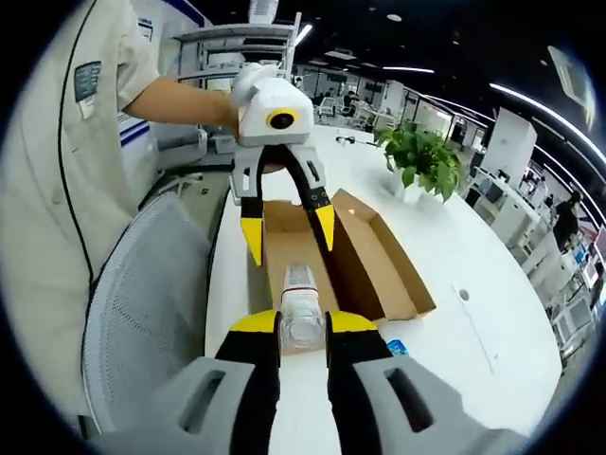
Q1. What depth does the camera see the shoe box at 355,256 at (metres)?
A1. Approx. 0.335 m

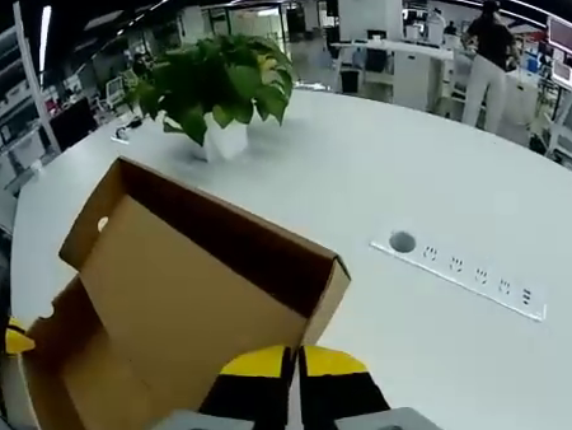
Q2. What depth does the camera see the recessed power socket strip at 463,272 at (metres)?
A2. Approx. 0.299 m

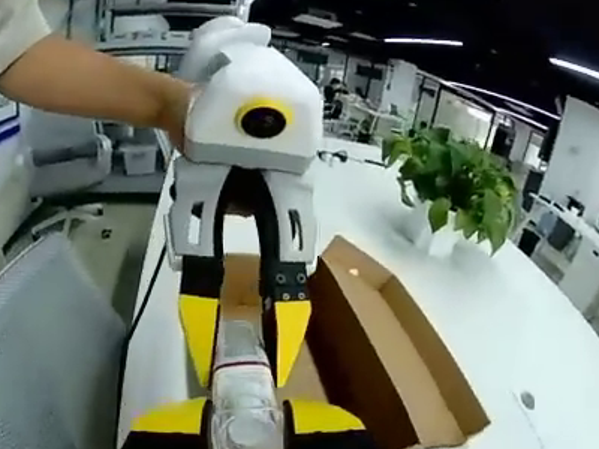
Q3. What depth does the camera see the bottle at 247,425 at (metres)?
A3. Approx. 0.093 m

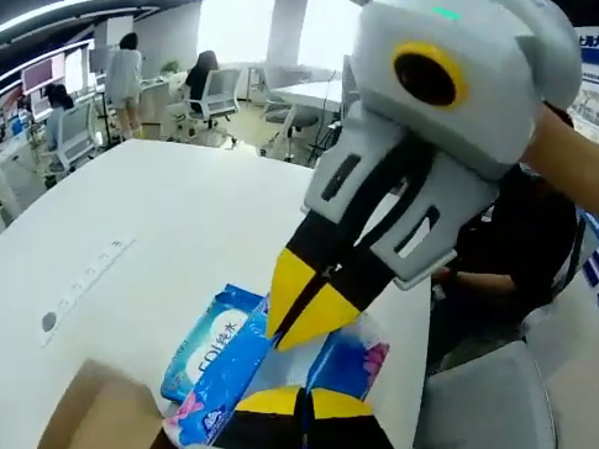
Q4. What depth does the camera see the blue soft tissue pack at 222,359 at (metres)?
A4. Approx. 0.122 m

